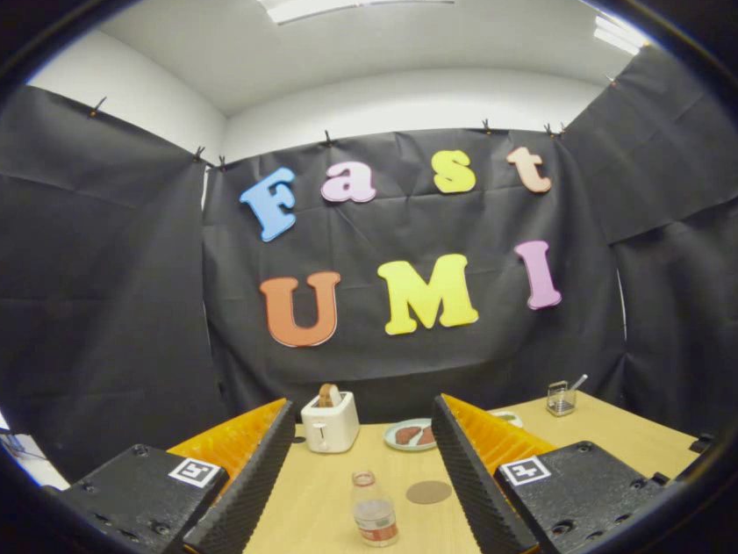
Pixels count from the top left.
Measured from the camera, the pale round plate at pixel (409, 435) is 72 centimetres away.
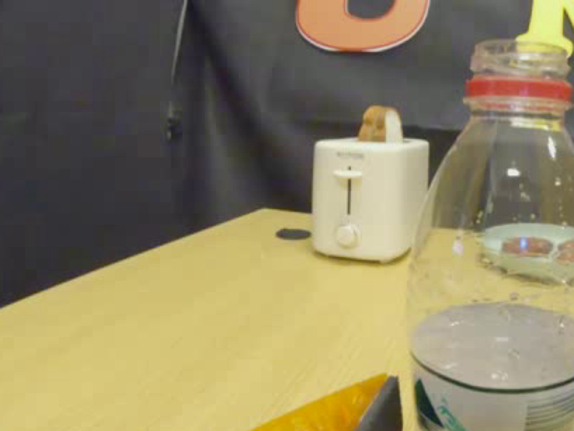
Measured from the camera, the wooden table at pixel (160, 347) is 38 centimetres away.
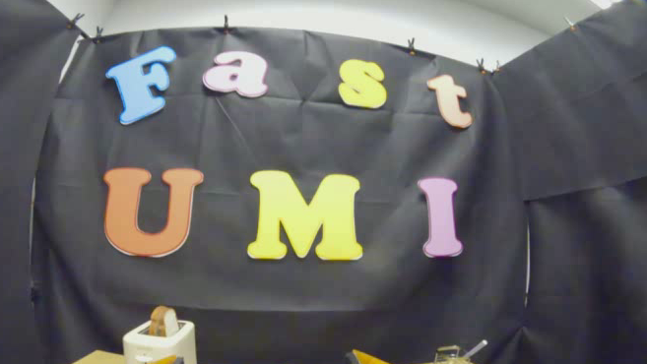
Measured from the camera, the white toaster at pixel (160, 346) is 48 centimetres away.
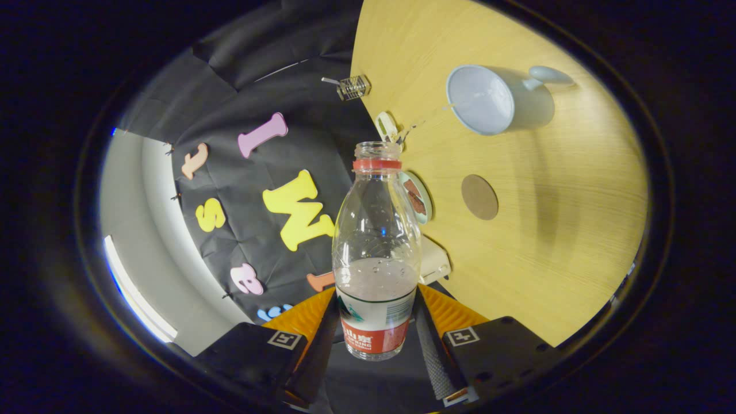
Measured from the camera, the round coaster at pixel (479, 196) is 29 centimetres away.
